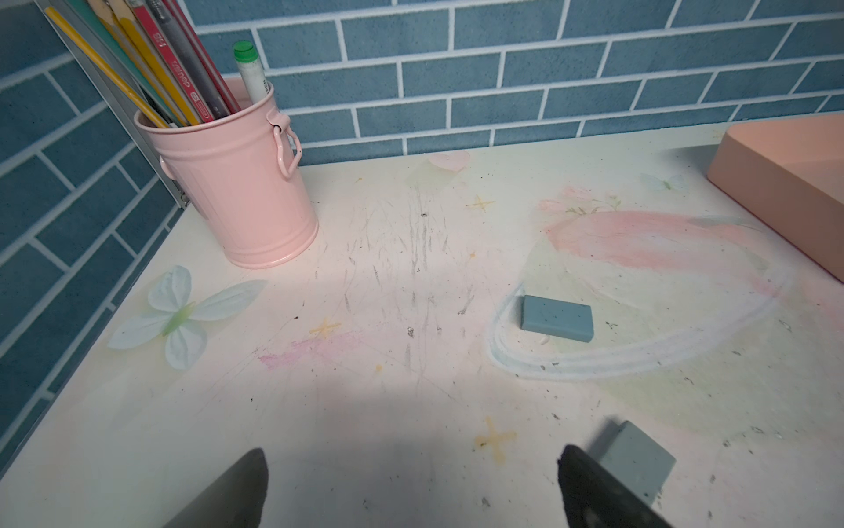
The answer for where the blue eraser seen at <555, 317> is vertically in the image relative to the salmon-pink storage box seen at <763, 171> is down.
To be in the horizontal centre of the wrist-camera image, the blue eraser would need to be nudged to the left.
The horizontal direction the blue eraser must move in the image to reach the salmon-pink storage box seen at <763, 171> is right.
